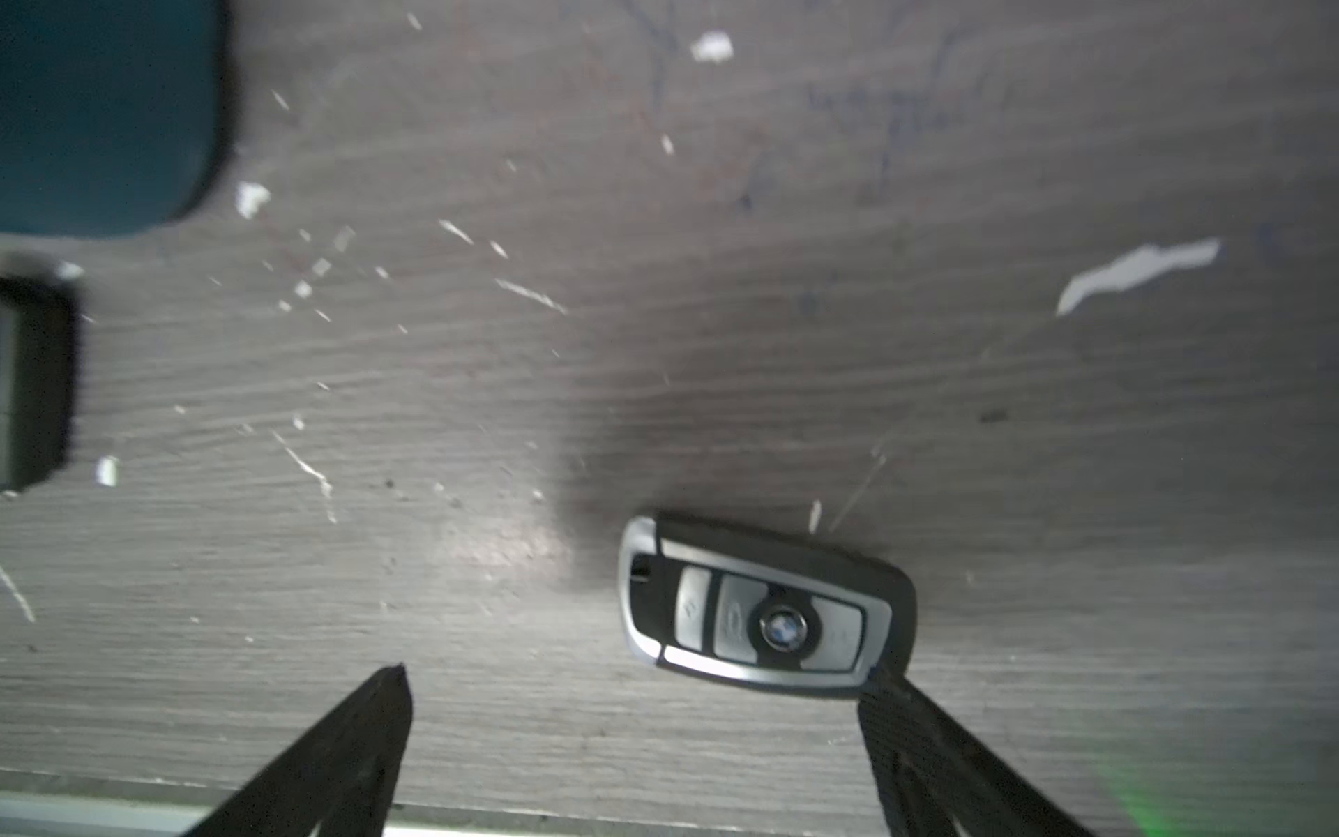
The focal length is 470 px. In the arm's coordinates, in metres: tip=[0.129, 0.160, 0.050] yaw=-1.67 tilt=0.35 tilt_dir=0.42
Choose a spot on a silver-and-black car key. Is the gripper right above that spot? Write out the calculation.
Silver-and-black car key: pixel (768, 623)
Where the gripper would land: (674, 607)
Gap right in the picture ~ 0.024 m
Gap up in the picture ~ -0.001 m
Picture right, in the arm's axes = (cos(yaw), sin(yaw)) = (cos(-1.67), sin(-1.67)) = (-0.099, -0.995)
Picture up, in the arm's axes = (-sin(yaw), cos(yaw)) = (0.995, -0.099)
Move = gap right * picture right + gap up * picture up = 0.024 * (-0.099, -0.995) + (-0.001) * (0.995, -0.099) = (-0.003, -0.024) m
Target = tip + move = (0.129, 0.160) + (-0.003, -0.024) = (0.126, 0.136) m
Length of the move = sqrt((-0.003)**2 + (-0.024)**2) = 0.024 m
Lined up (within 0.02 m)? 0.024 >= 0.02, so no
